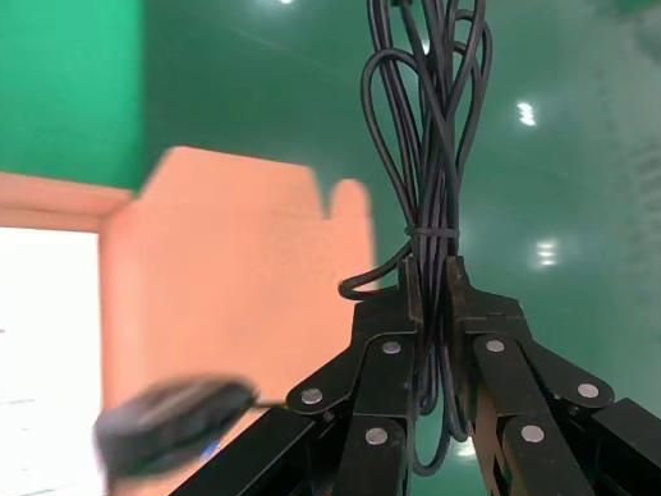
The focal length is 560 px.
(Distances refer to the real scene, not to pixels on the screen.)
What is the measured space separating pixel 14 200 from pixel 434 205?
0.367 metres

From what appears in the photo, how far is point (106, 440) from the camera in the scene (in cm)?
42.0

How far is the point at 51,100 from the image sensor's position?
1.565 ft

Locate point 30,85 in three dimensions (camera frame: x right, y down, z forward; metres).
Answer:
(-0.232, -0.127, 0.469)

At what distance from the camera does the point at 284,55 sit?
66.2cm

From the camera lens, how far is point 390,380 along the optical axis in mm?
103

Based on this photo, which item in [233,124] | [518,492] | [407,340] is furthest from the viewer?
[233,124]

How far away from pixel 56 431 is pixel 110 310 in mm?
92

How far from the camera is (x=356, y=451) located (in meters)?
0.085

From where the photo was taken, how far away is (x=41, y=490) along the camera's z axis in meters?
0.395

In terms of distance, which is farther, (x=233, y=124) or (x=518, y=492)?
(x=233, y=124)

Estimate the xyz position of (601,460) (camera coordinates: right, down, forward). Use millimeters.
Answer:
(46, 36, 88)

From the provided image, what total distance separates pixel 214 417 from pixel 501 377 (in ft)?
1.197

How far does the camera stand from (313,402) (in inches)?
3.95

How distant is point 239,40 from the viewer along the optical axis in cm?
62.3

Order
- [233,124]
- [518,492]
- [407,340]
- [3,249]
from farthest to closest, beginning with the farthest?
[233,124] > [3,249] > [407,340] > [518,492]

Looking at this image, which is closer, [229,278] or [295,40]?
[229,278]

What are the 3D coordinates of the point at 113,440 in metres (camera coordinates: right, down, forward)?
(-0.155, 0.139, 0.417)

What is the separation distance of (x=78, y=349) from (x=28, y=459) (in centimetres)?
8.0

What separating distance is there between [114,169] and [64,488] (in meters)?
0.252

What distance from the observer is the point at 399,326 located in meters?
0.122

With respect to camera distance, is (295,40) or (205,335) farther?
(295,40)

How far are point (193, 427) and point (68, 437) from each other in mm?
86
